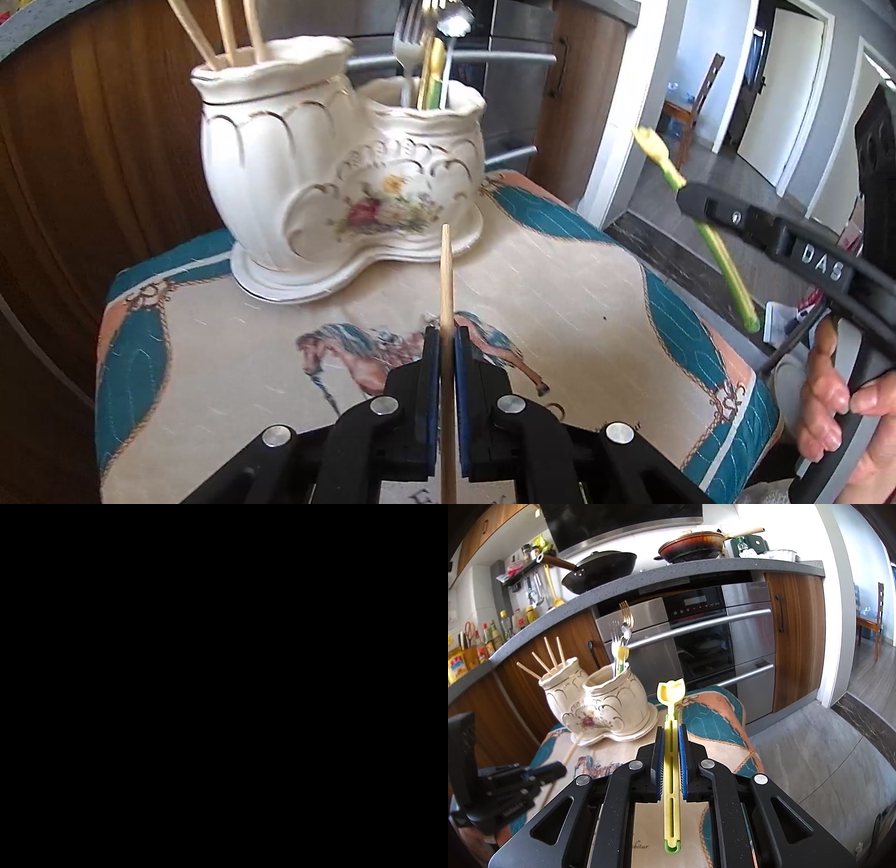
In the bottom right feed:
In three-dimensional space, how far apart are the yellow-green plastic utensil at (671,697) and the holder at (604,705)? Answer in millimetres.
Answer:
124 millimetres
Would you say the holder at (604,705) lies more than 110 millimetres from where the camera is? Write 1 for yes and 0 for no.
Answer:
1
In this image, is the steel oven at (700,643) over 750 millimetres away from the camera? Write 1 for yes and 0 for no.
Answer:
0
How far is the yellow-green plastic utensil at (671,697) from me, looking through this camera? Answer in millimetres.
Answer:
144 millimetres
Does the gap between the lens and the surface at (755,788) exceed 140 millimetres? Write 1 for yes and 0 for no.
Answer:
0
